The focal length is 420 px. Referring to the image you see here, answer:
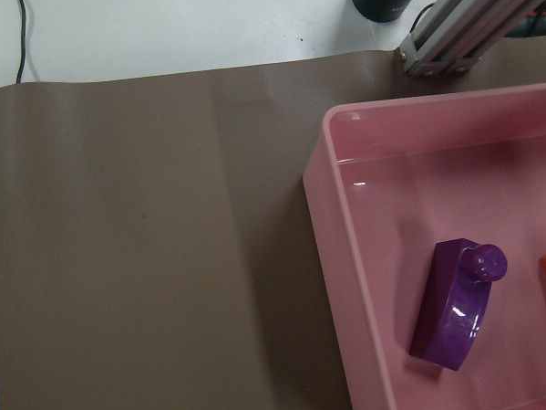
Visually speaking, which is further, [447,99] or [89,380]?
[89,380]

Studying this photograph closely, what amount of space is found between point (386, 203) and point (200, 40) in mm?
293

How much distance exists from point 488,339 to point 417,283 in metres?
0.076

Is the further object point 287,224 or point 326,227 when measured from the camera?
point 287,224

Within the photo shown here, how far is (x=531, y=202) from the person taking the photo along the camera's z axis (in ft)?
1.275

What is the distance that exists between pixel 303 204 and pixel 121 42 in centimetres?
29.7

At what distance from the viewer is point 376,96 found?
1.266 feet

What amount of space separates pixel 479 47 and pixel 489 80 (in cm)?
5.4

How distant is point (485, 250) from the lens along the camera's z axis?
310mm

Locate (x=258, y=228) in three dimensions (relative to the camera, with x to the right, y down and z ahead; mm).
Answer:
(-12, 19, 347)

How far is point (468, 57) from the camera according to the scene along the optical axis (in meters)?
0.381

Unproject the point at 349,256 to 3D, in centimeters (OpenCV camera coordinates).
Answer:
(4.6, 3.1, 25.3)

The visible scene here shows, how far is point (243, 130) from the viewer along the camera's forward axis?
36.3 cm

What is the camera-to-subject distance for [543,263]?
37.5 centimetres

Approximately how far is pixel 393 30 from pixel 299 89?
9.16 inches

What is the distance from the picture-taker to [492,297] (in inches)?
14.35

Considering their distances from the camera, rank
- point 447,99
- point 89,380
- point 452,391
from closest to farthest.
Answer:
1. point 447,99
2. point 89,380
3. point 452,391

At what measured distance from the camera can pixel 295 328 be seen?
0.335 metres

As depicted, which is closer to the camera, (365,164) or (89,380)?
(89,380)

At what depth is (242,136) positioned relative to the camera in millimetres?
362

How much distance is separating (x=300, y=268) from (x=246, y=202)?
0.228 ft

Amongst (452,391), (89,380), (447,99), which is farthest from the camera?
(452,391)

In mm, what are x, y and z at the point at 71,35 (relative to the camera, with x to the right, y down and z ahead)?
(-226, -190, 474)
